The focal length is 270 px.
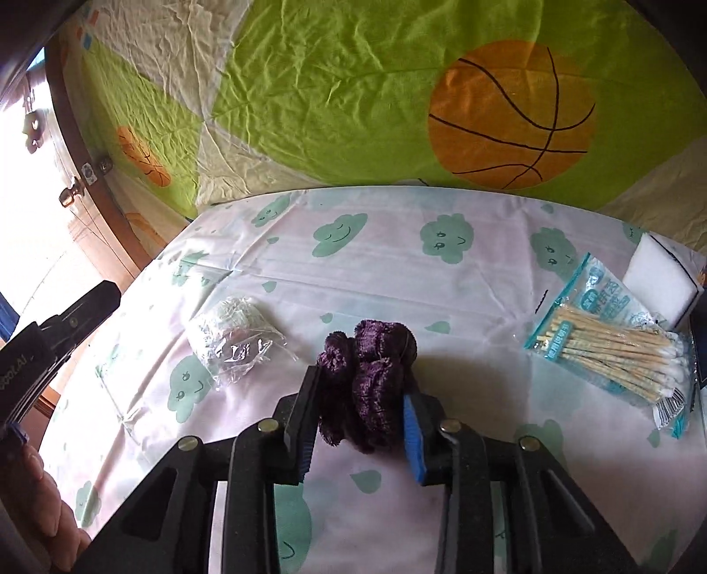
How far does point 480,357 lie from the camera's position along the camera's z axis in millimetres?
132

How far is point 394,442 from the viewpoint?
10.0 centimetres

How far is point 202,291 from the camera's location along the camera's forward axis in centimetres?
23.0

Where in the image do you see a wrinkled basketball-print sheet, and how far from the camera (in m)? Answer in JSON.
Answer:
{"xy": [398, 111], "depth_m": 0.180}

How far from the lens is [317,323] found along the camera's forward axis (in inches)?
6.84

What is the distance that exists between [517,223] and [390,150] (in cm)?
13.2

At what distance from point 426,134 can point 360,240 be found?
0.366ft

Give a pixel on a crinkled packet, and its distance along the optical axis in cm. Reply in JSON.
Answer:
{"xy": [234, 340], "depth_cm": 16.5}

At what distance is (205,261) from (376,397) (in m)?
0.26

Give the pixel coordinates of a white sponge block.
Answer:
(663,278)

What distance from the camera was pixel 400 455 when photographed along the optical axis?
109mm

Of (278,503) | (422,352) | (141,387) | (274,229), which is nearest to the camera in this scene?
(278,503)

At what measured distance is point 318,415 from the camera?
9.8cm

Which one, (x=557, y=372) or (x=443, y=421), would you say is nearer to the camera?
(x=443, y=421)

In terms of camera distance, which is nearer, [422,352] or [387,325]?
[387,325]

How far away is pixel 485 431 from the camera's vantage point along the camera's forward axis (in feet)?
0.35

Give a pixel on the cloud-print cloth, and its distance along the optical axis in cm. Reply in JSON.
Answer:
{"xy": [398, 265], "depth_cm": 19.5}

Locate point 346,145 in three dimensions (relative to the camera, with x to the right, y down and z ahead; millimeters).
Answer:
(-9, -152, 227)

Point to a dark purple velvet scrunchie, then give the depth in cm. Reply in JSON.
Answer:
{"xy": [371, 353], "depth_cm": 11.2}

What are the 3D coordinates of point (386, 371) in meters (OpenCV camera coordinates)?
(0.012, 0.026, 0.102)

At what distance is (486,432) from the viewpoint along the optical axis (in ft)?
0.35

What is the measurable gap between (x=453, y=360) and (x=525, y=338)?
0.149 feet
